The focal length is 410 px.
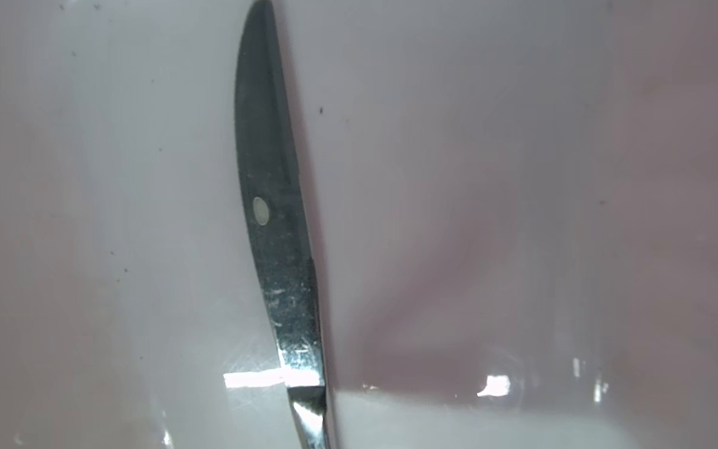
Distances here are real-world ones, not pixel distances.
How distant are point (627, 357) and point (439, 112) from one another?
0.074 m

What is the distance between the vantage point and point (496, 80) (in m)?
0.095

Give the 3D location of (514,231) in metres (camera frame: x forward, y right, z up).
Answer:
(0.100, 0.037, -0.002)

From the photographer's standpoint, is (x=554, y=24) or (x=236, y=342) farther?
(x=236, y=342)

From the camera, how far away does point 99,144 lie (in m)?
0.108

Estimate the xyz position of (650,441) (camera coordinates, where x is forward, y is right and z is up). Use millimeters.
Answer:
(106, 76, -53)

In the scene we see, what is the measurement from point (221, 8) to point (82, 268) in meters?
0.079

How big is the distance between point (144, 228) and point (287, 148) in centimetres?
4.7

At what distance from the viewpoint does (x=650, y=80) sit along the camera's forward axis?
9.2 cm

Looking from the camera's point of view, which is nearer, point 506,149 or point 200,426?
point 506,149

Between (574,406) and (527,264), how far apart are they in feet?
0.128

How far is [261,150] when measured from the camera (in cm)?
10.3

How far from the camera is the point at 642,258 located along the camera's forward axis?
9.8 centimetres

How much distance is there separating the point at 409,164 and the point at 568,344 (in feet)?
0.193

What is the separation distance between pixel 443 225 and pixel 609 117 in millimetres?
41

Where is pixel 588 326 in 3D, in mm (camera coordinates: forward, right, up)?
(102, 57, -24)

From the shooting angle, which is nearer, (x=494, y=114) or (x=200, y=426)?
(x=494, y=114)

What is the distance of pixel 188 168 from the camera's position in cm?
10.8

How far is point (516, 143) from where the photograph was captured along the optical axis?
0.318 feet

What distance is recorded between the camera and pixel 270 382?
117mm

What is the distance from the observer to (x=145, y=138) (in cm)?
10.7
